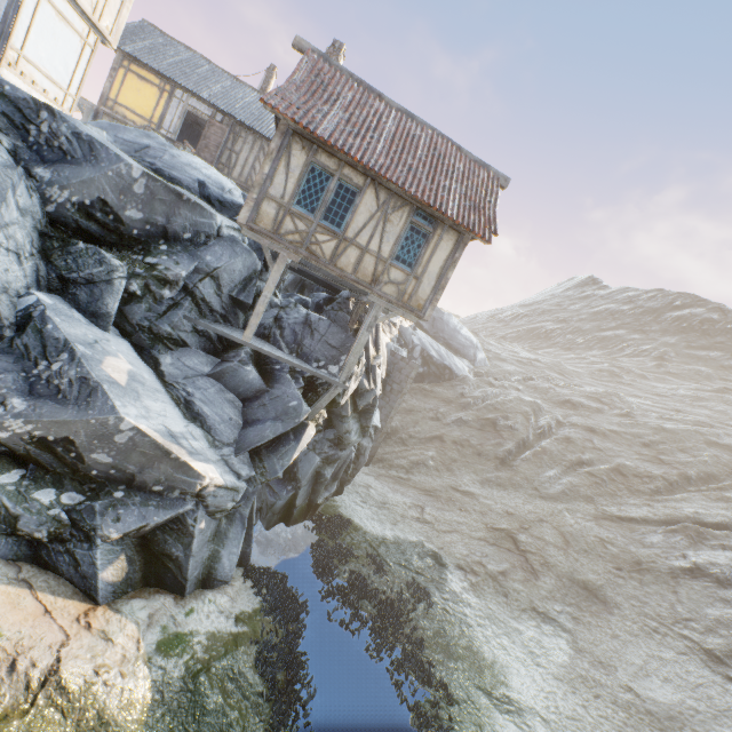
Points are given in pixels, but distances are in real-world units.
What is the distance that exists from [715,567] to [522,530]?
8934mm

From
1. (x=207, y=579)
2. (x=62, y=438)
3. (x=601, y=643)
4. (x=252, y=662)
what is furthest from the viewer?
(x=601, y=643)

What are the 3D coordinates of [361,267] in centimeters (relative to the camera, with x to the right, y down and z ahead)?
(-12, -302, 1118)

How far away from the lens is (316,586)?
12836 millimetres

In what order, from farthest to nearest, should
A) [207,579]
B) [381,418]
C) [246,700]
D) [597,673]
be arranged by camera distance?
[381,418] → [597,673] → [207,579] → [246,700]

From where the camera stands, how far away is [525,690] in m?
11.7

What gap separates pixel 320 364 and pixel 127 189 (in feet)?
22.9

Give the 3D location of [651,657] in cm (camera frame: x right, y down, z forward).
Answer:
(1089, 1110, 1396)

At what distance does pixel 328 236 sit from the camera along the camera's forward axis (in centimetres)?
1082

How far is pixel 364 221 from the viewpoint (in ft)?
35.8

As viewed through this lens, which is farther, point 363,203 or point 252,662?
point 363,203

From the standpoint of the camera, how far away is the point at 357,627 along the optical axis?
464 inches

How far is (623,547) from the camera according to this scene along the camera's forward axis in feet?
65.6

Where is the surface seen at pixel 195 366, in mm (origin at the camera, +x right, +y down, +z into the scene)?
(-5103, 17, 10922)

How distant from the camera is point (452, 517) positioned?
20359 millimetres

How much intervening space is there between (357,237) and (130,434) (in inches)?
307

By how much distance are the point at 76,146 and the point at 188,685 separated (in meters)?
11.5

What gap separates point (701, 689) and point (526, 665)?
6.39 metres

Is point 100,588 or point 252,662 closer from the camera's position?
point 100,588

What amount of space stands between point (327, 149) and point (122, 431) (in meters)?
8.89

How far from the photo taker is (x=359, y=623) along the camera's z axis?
11.9m

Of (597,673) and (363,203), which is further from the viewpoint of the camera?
(597,673)

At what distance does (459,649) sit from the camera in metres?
12.4
